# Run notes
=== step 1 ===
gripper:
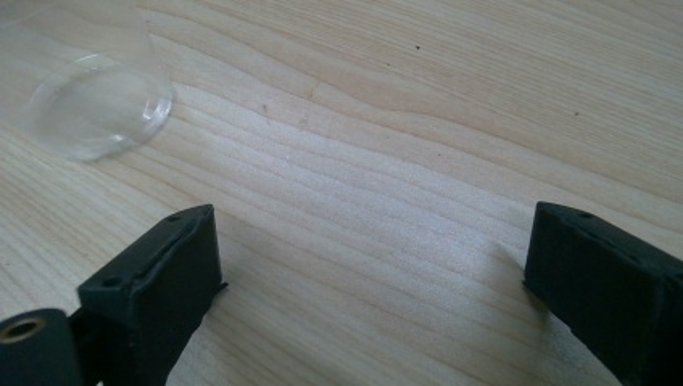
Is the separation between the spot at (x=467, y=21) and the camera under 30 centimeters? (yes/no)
yes
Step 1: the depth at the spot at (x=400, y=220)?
11 centimeters
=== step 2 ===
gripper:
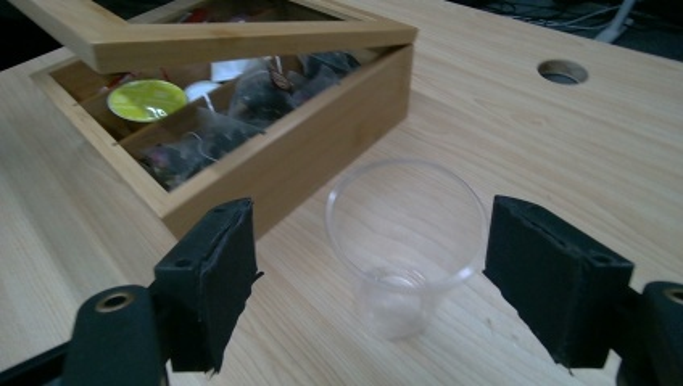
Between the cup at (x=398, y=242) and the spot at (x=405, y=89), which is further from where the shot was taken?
the spot at (x=405, y=89)
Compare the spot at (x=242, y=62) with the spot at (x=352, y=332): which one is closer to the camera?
the spot at (x=352, y=332)
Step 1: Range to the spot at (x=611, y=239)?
7 centimeters
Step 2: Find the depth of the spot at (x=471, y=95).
36 centimeters
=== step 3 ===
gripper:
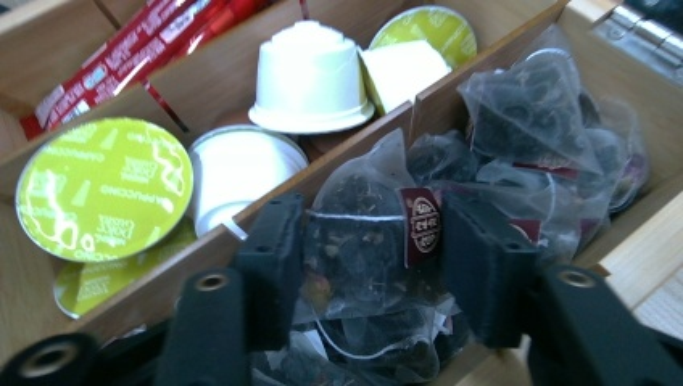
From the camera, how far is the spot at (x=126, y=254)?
11 centimeters
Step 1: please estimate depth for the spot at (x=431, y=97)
13 centimeters
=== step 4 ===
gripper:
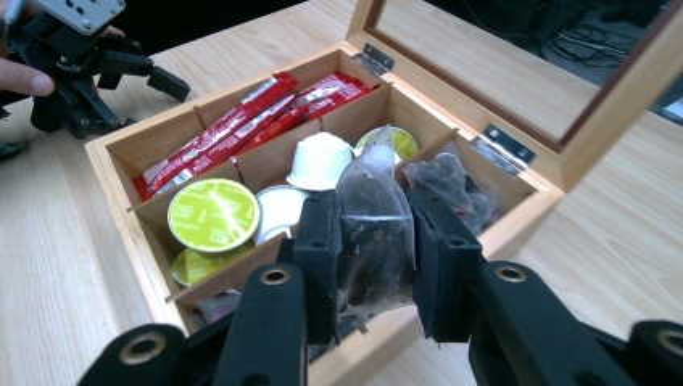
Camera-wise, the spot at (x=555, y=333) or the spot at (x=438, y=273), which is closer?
the spot at (x=555, y=333)
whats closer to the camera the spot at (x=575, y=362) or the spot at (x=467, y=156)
the spot at (x=575, y=362)
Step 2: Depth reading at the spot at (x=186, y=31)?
17 centimeters
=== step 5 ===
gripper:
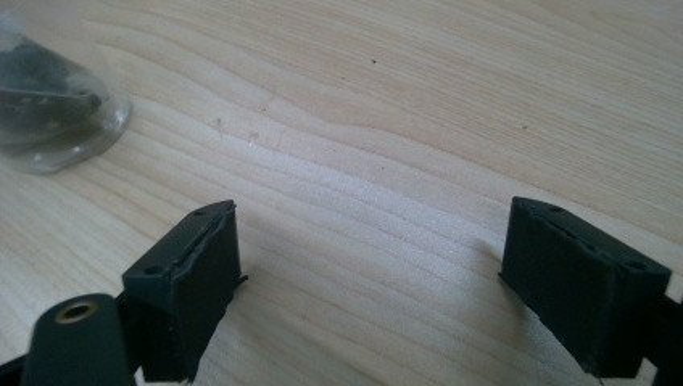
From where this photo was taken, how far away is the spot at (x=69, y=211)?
12 centimeters
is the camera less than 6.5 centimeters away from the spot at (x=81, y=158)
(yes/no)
no
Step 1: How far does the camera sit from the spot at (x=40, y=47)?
15 centimeters
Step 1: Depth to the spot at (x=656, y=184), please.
11 centimeters
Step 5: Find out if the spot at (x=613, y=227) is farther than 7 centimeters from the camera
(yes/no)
yes
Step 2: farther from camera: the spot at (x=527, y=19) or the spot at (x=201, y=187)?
the spot at (x=527, y=19)
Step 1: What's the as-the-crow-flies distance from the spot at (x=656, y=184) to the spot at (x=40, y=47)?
24 centimeters
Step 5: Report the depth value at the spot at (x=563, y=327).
7 centimeters
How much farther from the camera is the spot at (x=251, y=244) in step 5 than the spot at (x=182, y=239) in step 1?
4 centimeters
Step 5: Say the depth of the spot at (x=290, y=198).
12 centimeters
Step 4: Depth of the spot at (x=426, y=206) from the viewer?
9 centimeters
